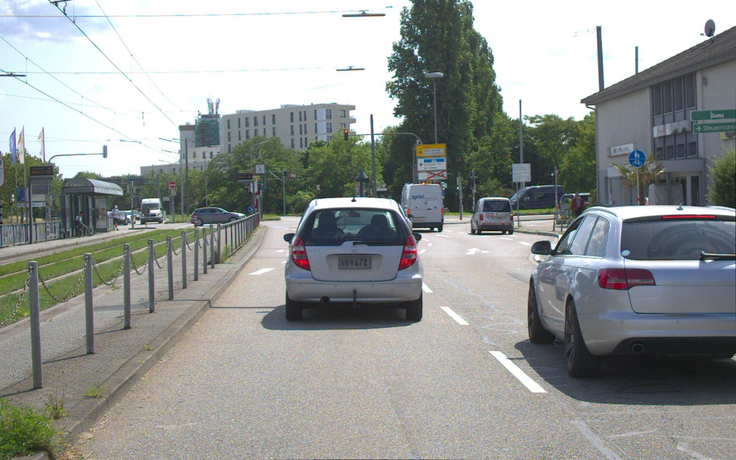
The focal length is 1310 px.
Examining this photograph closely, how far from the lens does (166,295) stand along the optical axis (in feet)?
64.4

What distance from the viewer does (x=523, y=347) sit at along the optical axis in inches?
545

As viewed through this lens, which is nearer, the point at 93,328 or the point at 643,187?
the point at 93,328

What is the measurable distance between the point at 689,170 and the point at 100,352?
148ft

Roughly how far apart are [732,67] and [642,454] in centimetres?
4686

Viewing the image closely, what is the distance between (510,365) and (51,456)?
5.84 m

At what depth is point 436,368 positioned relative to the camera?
12.0m

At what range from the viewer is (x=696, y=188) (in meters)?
55.4

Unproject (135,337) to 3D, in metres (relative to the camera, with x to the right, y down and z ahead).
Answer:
(-2.37, 1.15, 13.53)

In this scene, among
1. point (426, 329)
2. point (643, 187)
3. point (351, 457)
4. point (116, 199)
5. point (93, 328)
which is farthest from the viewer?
point (116, 199)

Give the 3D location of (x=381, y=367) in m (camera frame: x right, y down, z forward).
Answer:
(0.14, 1.29, 12.01)

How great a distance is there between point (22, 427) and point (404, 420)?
275cm

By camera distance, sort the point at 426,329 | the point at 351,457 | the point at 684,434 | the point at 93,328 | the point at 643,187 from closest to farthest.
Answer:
the point at 351,457
the point at 684,434
the point at 93,328
the point at 426,329
the point at 643,187

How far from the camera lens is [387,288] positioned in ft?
52.4

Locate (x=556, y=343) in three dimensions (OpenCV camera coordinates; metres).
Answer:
(1.94, 1.20, 13.36)

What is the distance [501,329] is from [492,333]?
0.33 meters

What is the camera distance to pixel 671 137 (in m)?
60.0

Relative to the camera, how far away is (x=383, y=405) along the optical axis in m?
9.64

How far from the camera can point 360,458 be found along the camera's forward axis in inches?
305

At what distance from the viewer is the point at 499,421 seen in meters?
9.03

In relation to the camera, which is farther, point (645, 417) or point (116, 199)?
point (116, 199)

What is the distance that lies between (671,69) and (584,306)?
55.9 metres

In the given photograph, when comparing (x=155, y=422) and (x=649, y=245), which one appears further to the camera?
(x=649, y=245)
